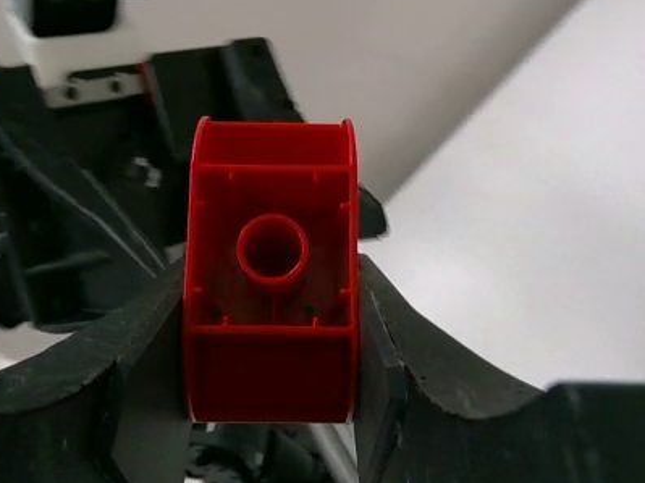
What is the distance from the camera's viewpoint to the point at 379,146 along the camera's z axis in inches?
32.39

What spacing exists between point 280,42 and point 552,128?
1.056ft

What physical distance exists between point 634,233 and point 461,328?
0.17 metres

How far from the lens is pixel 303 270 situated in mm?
117

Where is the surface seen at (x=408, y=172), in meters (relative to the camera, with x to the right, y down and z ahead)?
(0.114, -0.094, 0.849)

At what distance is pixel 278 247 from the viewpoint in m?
0.12

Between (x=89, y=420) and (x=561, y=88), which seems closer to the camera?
(x=89, y=420)

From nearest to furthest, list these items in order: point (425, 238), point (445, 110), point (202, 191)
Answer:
point (202, 191)
point (425, 238)
point (445, 110)

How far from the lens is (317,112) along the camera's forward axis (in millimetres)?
780

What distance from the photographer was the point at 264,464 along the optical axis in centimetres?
50.7

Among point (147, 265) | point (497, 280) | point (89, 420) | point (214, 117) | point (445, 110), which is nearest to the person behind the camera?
point (89, 420)

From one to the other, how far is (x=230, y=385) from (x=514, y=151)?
63.4 cm

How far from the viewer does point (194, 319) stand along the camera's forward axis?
4.68 inches

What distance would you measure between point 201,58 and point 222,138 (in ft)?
0.57

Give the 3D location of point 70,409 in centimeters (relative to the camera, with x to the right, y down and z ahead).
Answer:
(-2.6, 1.7, 6.5)

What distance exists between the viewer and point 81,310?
0.782 ft

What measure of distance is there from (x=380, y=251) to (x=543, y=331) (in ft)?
0.84

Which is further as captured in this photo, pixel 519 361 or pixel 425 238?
pixel 425 238

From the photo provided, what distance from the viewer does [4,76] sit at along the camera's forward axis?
0.23 metres

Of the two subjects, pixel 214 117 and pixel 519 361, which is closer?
pixel 214 117

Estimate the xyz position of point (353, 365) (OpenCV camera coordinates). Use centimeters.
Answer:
(0.5, 2.1, 11.3)

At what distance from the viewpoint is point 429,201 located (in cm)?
74.0
